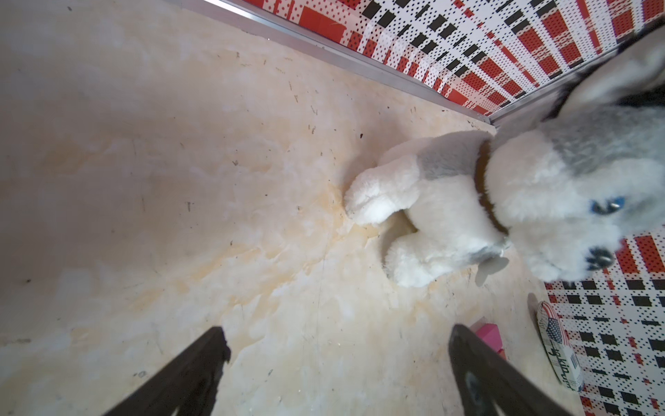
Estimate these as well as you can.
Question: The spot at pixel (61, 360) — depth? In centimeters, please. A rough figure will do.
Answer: around 12 cm

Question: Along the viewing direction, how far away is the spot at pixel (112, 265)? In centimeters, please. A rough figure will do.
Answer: around 14 cm

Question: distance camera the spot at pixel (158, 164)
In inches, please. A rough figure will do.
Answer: around 6 in

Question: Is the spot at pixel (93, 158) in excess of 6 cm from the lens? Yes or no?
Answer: yes

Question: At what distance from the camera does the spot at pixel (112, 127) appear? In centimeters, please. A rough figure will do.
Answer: around 15 cm

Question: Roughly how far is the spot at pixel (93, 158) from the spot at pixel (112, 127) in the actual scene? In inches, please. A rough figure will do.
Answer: around 1 in

